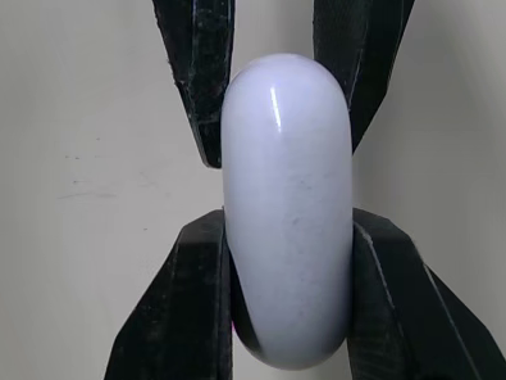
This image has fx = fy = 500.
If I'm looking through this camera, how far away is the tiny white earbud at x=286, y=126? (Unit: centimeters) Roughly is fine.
About 7 cm

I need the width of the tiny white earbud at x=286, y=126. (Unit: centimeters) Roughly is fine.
About 2 cm

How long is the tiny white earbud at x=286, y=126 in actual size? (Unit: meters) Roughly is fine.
About 0.05 m

